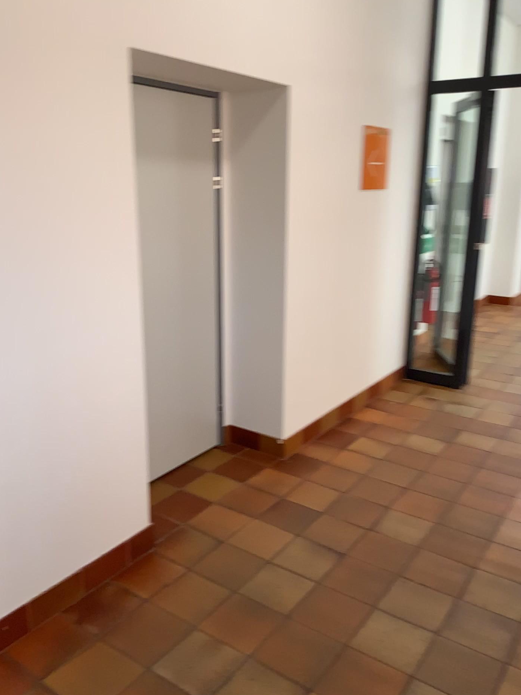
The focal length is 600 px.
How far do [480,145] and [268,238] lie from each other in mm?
2193

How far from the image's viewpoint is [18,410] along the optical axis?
2065 millimetres

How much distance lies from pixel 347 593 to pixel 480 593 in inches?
21.3

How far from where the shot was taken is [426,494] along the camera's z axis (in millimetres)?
3216

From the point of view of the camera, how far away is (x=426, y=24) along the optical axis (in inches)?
173

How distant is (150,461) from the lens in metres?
3.32

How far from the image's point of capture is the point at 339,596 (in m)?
2.43

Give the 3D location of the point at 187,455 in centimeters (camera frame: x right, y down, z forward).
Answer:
(-44, 64, 356)

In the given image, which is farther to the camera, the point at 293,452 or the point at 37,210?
the point at 293,452

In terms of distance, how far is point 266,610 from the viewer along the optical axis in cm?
235

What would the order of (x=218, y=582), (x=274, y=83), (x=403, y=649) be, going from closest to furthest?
1. (x=403, y=649)
2. (x=218, y=582)
3. (x=274, y=83)

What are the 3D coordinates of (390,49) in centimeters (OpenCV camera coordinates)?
(87, -200, 398)

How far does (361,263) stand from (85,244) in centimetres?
238

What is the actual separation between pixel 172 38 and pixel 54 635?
2321 mm

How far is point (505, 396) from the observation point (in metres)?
4.68

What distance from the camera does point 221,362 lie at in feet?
12.3

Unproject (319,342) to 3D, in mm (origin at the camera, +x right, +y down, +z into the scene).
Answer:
(377, -31, 3819)

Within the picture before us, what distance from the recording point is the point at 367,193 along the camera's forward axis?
403 cm

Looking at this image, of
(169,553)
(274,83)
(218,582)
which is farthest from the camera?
(274,83)

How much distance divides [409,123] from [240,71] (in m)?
2.12

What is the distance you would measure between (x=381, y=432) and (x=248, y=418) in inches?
36.8

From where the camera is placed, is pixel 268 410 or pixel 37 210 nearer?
pixel 37 210

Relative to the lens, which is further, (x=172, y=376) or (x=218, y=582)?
(x=172, y=376)
